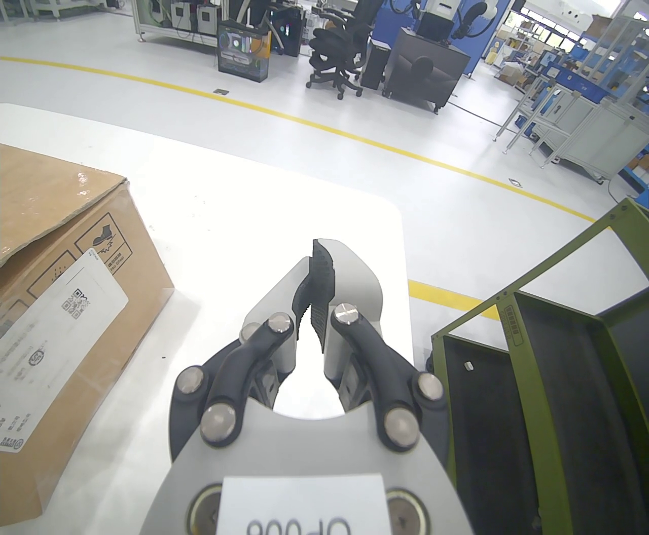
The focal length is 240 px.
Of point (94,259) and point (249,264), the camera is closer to point (94,259).
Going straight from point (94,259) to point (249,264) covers 19 centimeters.
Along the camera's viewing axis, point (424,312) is 110 centimeters out.
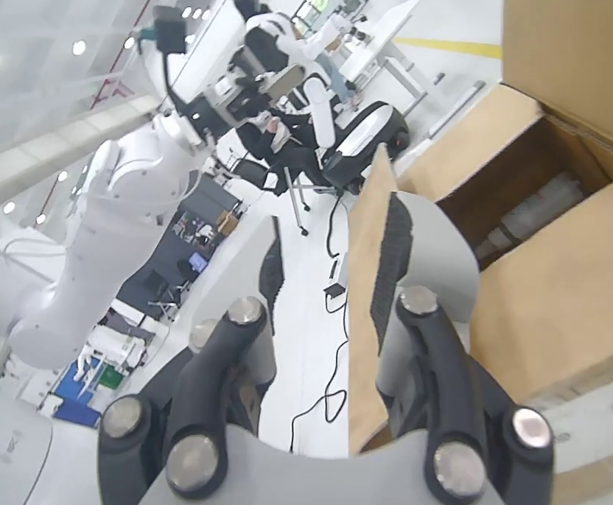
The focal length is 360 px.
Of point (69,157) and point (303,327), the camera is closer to point (303,327).
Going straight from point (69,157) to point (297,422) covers 651 centimeters.
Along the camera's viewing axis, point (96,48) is 585 centimeters out.
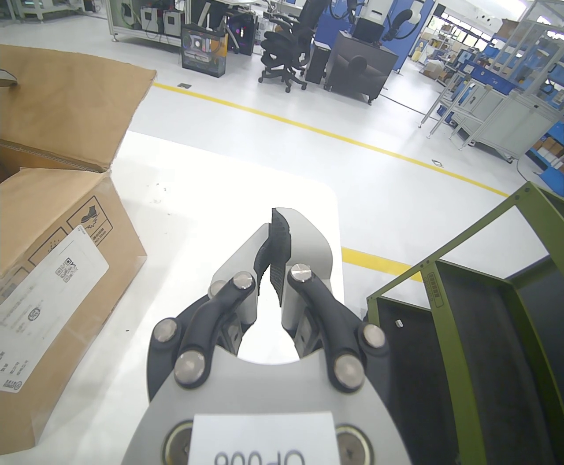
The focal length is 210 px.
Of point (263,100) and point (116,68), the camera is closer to point (116,68).
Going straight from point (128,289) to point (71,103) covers 23 centimeters.
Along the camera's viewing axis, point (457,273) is 65 centimeters out.
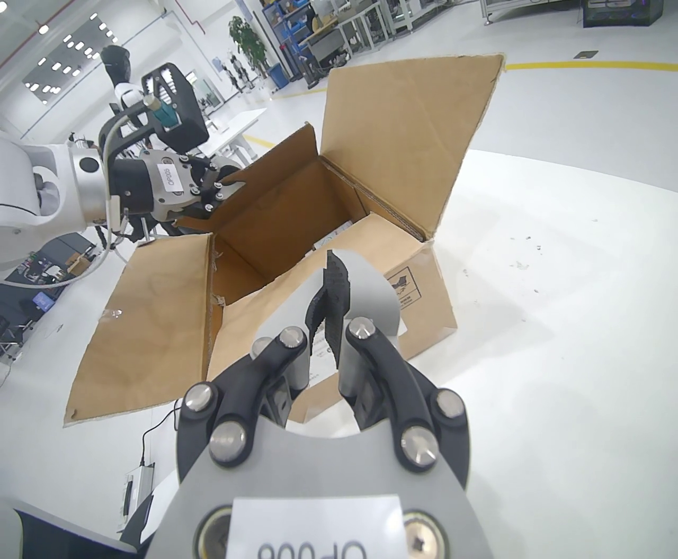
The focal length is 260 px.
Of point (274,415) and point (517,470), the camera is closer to point (274,415).
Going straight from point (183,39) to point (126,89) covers 495 centimeters.
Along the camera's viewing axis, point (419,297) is 24 centimeters out.
